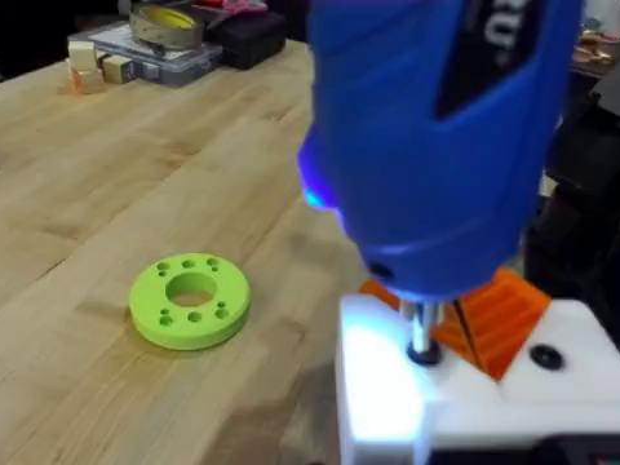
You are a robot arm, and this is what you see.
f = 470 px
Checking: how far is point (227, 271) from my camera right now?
37.7 centimetres from the camera.
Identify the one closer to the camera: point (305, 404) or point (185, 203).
The closer one is point (305, 404).
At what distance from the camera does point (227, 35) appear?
76.3 centimetres, roughly.
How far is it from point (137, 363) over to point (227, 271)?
approx 9.5 centimetres
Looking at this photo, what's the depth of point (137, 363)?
About 32.5 centimetres.
